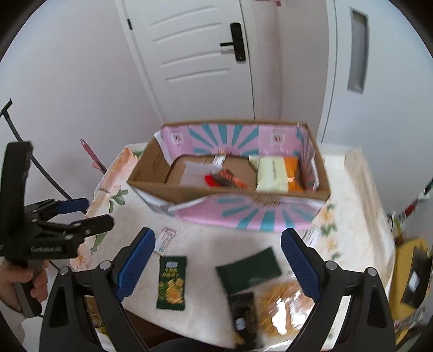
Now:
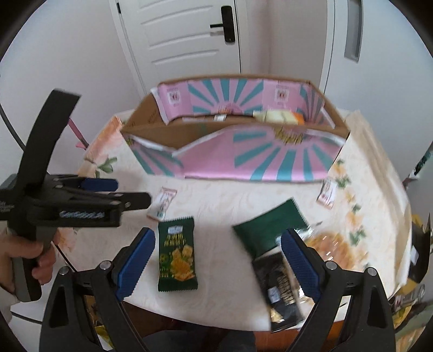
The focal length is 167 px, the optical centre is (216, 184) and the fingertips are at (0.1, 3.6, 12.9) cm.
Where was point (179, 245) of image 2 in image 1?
[174, 277]
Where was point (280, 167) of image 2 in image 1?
[263, 221]
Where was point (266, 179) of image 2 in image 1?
[250, 228]
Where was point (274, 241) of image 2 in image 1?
[247, 283]
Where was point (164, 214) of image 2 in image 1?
[164, 250]
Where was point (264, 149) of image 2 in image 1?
[245, 209]
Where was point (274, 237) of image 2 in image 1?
[248, 279]
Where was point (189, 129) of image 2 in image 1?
[181, 191]
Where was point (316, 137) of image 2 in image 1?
[292, 203]
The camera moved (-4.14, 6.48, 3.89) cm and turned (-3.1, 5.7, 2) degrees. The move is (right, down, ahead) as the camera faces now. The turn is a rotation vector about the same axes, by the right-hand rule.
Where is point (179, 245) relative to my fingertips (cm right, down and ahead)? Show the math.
Same point in image 1: (174, 277)
Lens distortion: too large to triangulate
Estimated depth: about 19.6 cm
Right of the camera: about -4.7 cm
Down from the camera: about 7.7 cm
From the fingertips = (right, down, depth) - fingertips = (-4.7, 7.7, 19.6) - (0.1, 3.6, 12.9) = (-4.8, 4.1, 6.7) cm
Would closing now pinch that exact spot? no
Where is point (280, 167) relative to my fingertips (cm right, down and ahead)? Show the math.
Same point in image 1: (263, 221)
Lens distortion: small
Without the rotation = (263, 221) rotated by (3.1, -5.7, -2) degrees = (246, 210)
Shift in y = 210 - 167 = 43 px
Pixels from centre = 210 - 184 = 26 px
Depth = (focal length * move down - pixels from centre * move ahead) / shift = (167 * 6.48 - 26 * 3.89) / 43 = (1082.16 - 101.14) / 43 = 981.02 / 43 = 22.8 cm
Right of the camera: about 9.3 cm
Down from the camera: about -2.5 cm
From the fingertips = (right, down, depth) - fingertips = (9.3, -2.5, 22.8) - (0.1, 3.6, 12.9) = (9.2, -6.1, 9.9) cm
Would closing now pinch that exact spot? no
